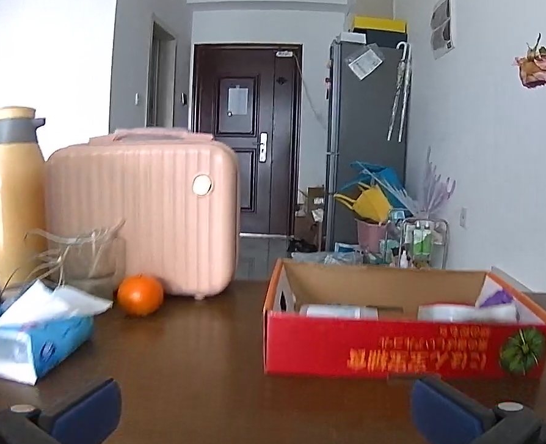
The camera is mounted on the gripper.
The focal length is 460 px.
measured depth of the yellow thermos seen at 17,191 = 665 mm
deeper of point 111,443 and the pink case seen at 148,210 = the pink case seen at 148,210
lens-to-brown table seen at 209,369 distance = 469 mm
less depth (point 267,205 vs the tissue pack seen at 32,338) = the tissue pack seen at 32,338
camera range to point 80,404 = 104 mm
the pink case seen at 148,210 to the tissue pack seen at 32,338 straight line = 293 mm
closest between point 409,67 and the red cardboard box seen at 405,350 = the red cardboard box seen at 405,350
